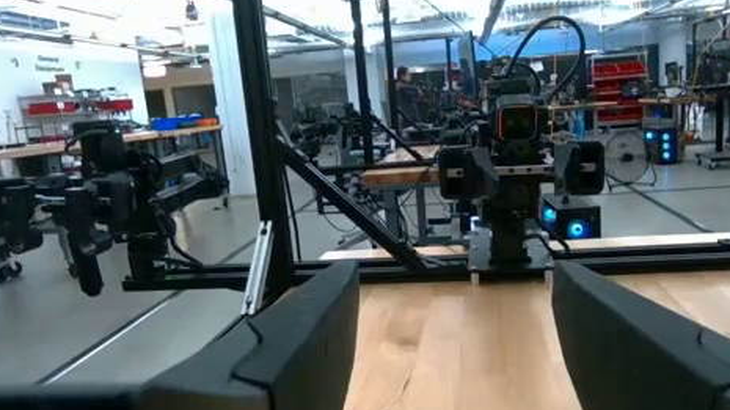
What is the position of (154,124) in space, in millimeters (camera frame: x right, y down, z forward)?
(-2168, -837, 5502)

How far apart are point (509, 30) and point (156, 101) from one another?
13.155ft

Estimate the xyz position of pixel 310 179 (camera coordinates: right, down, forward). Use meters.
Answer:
(-0.082, -0.039, 0.794)

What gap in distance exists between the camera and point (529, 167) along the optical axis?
1.979 ft

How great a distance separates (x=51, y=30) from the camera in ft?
18.072

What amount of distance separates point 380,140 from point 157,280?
188.7cm

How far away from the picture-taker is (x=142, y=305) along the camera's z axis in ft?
11.311

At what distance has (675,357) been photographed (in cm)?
6.2

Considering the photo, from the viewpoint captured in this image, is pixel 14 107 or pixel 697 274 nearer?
pixel 697 274

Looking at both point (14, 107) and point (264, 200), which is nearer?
point (264, 200)

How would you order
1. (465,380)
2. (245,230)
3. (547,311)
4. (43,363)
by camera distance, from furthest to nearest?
(245,230), (43,363), (547,311), (465,380)

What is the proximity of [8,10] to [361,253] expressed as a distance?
6.030m

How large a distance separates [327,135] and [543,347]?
6.632ft

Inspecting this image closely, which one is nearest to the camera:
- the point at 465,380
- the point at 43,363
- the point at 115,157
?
the point at 465,380

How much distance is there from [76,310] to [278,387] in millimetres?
3957

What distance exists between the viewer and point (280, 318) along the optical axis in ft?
0.256

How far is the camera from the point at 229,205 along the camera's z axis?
18.356 feet

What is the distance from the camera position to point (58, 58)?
5.702m

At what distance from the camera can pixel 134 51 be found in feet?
18.892

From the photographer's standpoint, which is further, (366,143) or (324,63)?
(324,63)

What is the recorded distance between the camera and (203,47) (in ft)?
18.716

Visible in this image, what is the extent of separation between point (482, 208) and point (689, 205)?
4203 millimetres

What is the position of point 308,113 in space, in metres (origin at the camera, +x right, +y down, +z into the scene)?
(-0.255, -0.424, 2.393)
